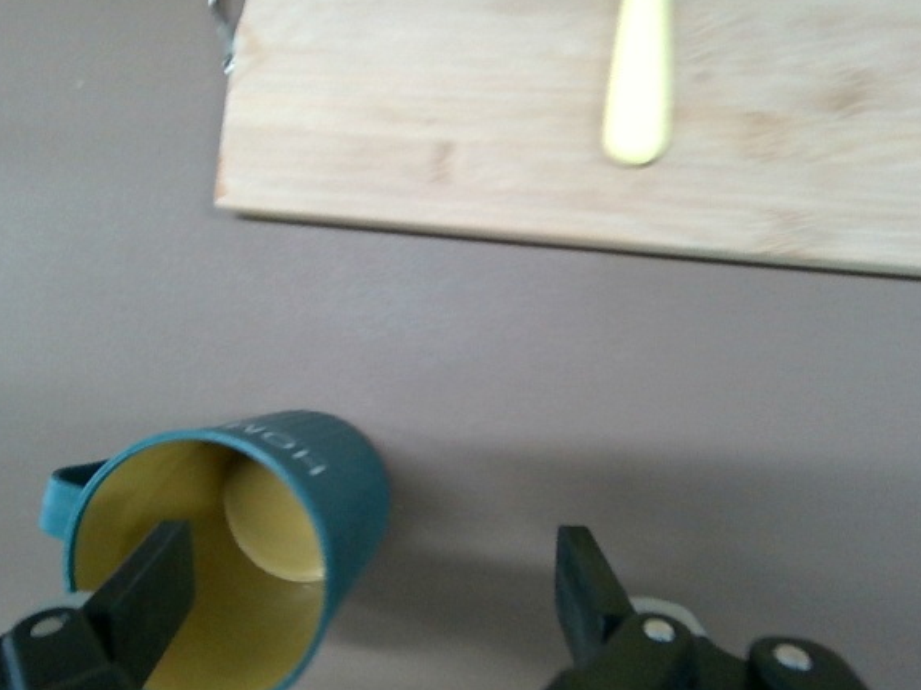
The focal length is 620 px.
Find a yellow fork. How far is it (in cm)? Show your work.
Location: (641, 55)
Opposite edges: (613, 43), (671, 47)
Span in pixels = √((671 − 613)² + (47 − 43)²) = 58 px
True span ≈ 2.2 cm
Distance from the camera = focal length × true span ÷ span in pixels = 620 × 2.2 ÷ 58 = 23.5 cm
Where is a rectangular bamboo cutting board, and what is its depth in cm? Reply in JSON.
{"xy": [466, 104], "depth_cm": 25.9}
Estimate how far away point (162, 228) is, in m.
0.29
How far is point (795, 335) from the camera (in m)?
0.25
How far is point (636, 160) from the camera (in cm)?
24.2
